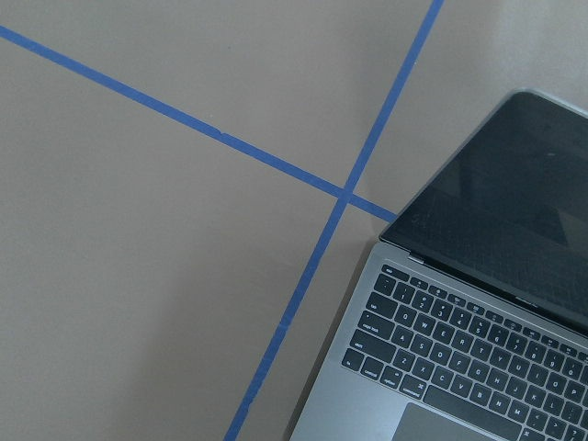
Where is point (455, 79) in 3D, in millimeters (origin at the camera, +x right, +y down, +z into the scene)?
(159, -141, 421)

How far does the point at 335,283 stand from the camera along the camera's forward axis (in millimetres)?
406

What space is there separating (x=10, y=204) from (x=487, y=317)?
46.5 centimetres

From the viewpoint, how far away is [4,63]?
1.360 feet

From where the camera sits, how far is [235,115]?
1.362ft

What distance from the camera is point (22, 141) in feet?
1.34

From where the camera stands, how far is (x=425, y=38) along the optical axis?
42.3 centimetres

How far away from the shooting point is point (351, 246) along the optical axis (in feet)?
1.34

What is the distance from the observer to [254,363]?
399 millimetres

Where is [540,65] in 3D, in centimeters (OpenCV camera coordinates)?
(24.6, -15.6, 42.3)

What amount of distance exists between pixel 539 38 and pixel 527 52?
0.02 m

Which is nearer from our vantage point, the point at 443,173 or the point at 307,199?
the point at 443,173

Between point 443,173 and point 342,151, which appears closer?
point 443,173

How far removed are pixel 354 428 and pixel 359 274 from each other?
5.54 inches

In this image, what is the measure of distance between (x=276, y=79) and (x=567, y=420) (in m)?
0.42

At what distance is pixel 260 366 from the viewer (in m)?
0.40

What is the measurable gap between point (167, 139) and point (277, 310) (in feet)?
0.64

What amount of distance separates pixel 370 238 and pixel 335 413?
16.5 cm

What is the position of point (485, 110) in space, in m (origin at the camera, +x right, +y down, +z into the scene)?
(0.189, -0.110, 0.420)

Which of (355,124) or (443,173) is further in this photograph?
(355,124)

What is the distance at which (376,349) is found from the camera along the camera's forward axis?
395 mm
